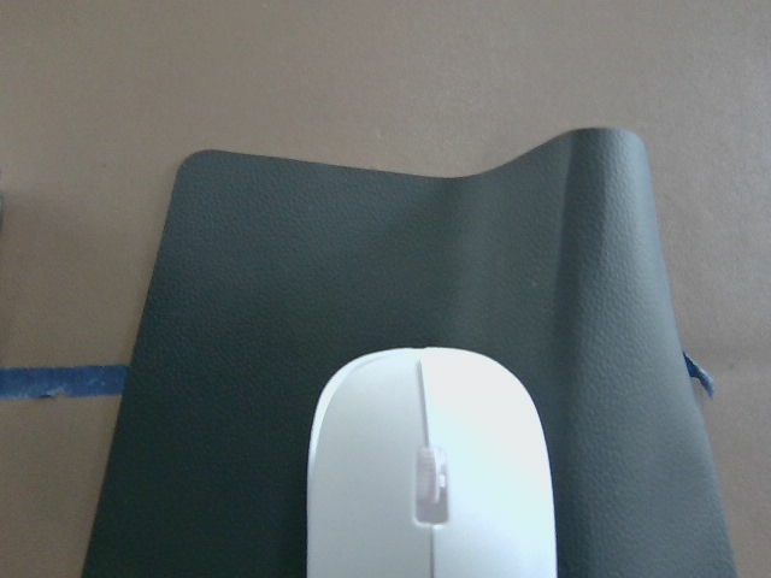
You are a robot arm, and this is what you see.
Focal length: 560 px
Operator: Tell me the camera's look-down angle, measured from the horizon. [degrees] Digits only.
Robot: 73
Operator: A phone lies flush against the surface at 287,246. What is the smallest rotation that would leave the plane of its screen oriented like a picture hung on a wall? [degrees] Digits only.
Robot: 90
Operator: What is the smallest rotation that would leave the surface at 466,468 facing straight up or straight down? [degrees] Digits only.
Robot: 15
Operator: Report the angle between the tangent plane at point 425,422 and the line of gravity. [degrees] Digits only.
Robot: 79
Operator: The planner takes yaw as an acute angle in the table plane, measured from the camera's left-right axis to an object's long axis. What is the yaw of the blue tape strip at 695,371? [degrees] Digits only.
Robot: 52
